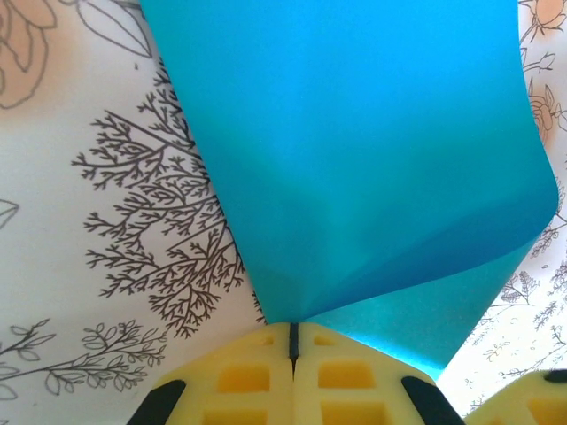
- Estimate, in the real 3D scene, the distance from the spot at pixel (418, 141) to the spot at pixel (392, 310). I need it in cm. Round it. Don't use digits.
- Five centimetres.
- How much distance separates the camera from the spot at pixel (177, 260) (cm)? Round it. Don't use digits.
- Seven centimetres.
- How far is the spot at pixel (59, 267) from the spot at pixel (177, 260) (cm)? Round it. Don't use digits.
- Two centimetres.
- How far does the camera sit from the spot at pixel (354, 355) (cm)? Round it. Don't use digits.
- Seven centimetres.
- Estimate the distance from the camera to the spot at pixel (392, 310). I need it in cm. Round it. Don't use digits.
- Eleven centimetres.
